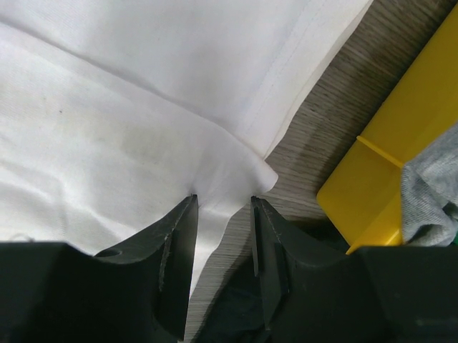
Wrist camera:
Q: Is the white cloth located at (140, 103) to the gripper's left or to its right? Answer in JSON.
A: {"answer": "left"}
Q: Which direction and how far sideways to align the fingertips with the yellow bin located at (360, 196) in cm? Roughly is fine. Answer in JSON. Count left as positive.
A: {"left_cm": -7}
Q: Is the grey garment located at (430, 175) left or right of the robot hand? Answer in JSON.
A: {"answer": "right"}
